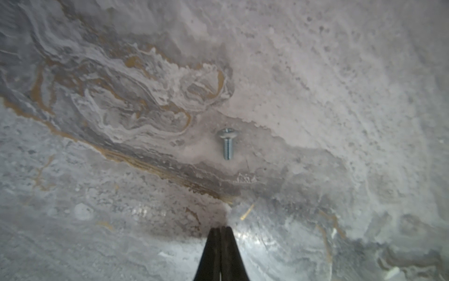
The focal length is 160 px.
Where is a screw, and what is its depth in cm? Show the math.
Pixel: (228, 133)
Edges: (226, 128), (233, 152)
Apparent size = √((233 - 226)² + (152 - 128)²) = 25 px
Physical size ≈ 1.3 cm
Depth = focal length × physical size / apparent size = 160 × 1.3 / 25 = 8.3 cm
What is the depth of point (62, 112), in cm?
8.0
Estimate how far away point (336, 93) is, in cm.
9.0
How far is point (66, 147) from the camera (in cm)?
8.3
